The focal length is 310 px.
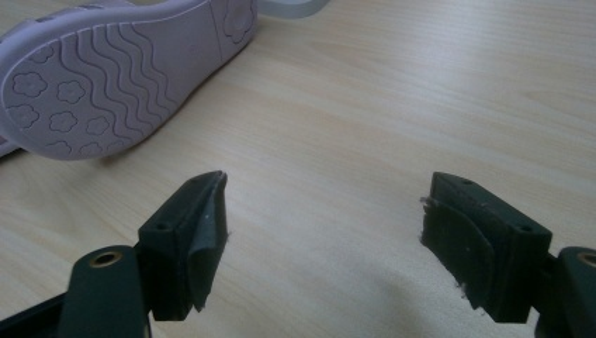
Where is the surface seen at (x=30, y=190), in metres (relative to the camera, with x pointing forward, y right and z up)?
(0.172, -0.151, -0.012)

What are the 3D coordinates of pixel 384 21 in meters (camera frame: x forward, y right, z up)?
(0.243, 0.069, 0.117)

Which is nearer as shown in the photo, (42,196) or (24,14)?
(42,196)

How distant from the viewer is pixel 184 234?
6.8 cm

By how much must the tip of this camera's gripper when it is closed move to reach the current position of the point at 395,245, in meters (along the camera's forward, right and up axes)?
(0.021, 0.034, -0.027)

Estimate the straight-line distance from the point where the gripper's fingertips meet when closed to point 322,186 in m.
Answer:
0.043

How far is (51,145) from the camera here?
14.3cm

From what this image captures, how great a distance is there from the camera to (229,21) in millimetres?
206

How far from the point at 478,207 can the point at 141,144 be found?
0.180 m

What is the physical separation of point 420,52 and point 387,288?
6.52 inches

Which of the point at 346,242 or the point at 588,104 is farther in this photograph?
the point at 588,104

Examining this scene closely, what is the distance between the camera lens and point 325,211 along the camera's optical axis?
0.479ft

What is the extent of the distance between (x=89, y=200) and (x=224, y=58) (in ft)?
0.409

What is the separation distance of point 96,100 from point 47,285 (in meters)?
0.088

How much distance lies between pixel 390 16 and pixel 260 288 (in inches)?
9.01

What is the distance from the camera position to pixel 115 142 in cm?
16.7

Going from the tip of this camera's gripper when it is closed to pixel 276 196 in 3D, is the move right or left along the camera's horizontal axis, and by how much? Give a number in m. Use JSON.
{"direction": "left", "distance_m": 0.020}

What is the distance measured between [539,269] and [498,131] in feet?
0.409

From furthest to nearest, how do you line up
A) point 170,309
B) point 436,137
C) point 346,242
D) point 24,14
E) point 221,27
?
point 24,14, point 221,27, point 436,137, point 346,242, point 170,309

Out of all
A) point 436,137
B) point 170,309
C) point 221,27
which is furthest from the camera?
point 221,27

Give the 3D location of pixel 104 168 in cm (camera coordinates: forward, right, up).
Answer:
(17.6, -11.2, 0.0)

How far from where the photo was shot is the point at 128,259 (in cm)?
6.2

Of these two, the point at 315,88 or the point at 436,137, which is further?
the point at 315,88

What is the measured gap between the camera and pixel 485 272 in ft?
0.227

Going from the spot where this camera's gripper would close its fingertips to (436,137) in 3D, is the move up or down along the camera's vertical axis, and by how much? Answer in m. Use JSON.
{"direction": "up", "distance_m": 0.024}

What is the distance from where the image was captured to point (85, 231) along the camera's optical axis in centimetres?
15.2

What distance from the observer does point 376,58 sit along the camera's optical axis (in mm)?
215
